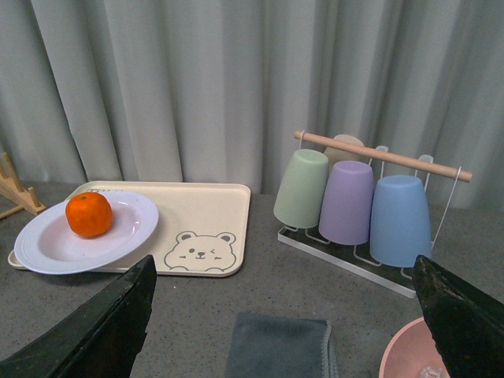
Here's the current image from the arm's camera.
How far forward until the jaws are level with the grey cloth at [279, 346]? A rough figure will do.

Around 6 inches

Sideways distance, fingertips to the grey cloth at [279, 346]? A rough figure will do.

Right by 1 inch

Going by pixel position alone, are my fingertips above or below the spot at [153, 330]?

Above

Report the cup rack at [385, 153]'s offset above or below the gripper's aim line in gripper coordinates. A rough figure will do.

Down by 4 inches

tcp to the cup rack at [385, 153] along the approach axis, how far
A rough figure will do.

Around 13 inches

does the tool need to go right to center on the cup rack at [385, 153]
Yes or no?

Yes

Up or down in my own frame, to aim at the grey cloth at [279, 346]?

Down

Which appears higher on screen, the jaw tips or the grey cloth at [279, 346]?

The jaw tips

